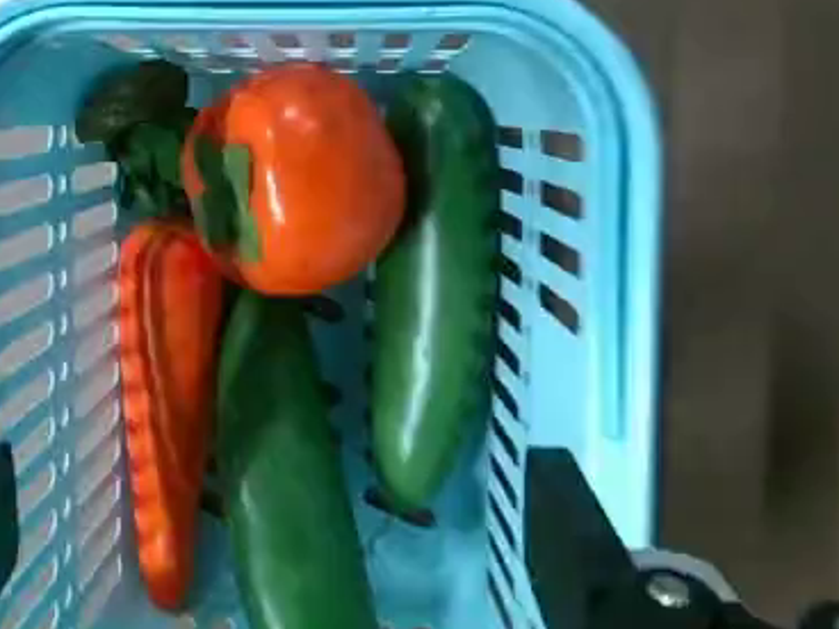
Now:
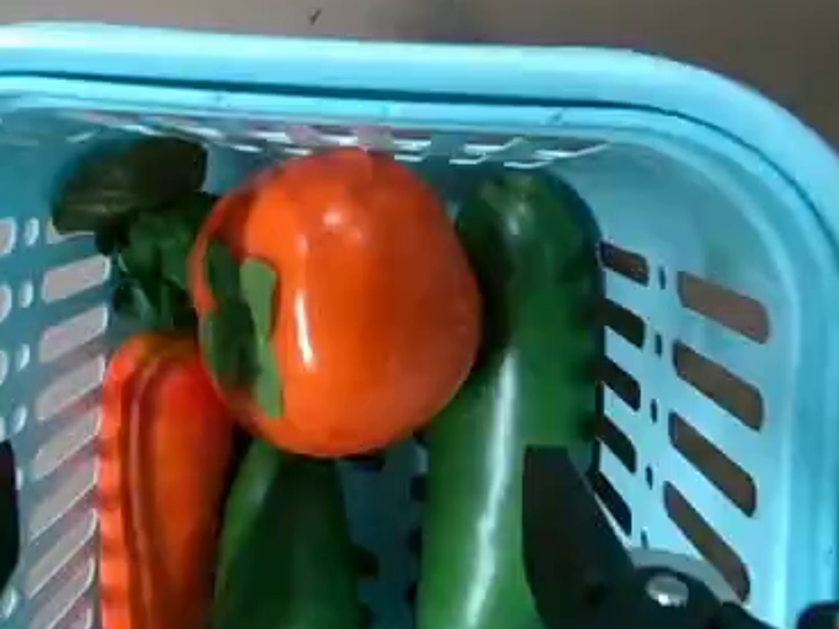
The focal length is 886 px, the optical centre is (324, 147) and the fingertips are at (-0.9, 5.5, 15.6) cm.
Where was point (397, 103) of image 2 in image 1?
[329, 11]
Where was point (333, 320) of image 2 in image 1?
[295, 188]
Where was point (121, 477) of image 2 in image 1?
[138, 328]
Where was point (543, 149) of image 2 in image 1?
[438, 48]
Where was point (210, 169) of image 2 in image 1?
[191, 89]
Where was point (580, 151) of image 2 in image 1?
[462, 47]
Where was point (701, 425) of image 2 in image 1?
[554, 232]
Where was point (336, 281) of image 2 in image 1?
[296, 158]
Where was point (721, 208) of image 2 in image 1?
[552, 75]
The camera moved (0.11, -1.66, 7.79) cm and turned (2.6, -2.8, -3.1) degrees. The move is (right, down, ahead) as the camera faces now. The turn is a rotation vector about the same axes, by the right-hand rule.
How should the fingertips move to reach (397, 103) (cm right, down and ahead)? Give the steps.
Same point in image 1: (329, 11)
Lens distortion: small
Without the rotation = (329, 11) rotated by (-2.6, 2.8, 3.1) degrees = (378, 53)
Shift in y = 53 - 103 = -50 px
Pixels from centre = 53 - 147 = -94 px
Depth = (focal length * move down - pixels from centre * move ahead) / shift = (886 * (-1.66) - (-94) * 7.79) / (-50) = (-1470.76 - (-732.26)) / (-50) = -738.5 / (-50) = 14.8 cm
Right of the camera = (x - centre x) * depth / focal length = (397 - 324) * 14.8 / 886 = 1.2 cm
Down from the camera = (y - centre y) * depth / focal length = (103 - 147) * 14.8 / 886 = -0.7 cm
Offset = (right, down, depth) - fingertips = (1.2, -0.7, 14.8) - (-0.9, 5.5, 15.6) = (2.1, -6.2, -0.8) cm
If I closed now, would that point be between the fingertips? no
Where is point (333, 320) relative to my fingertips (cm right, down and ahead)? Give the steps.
Same point in image 1: (295, 188)
Lens distortion: small
Without the rotation = (295, 188) rotated by (-2.6, 2.8, 3.1) degrees = (335, 228)
Shift in y = 228 - 320 = -92 px
Pixels from centre = 228 - 147 = 81 px
Depth = (focal length * move down - pixels from centre * move ahead) / shift = (886 * (-1.66) - 81 * 7.79) / (-92) = (-1470.76 - 630.99) / (-92) = -2101.75 / (-92) = 22.8 cm
Right of the camera = (x - centre x) * depth / focal length = (333 - 324) * 22.8 / 886 = 0.2 cm
Down from the camera = (y - centre y) * depth / focal length = (320 - 147) * 22.8 / 886 = 4.5 cm
Offset = (right, down, depth) - fingertips = (0.2, 4.5, 22.8) - (-0.9, 5.5, 15.6) = (1.1, -1.0, 7.2) cm
If I closed now, would that point be between the fingertips? no
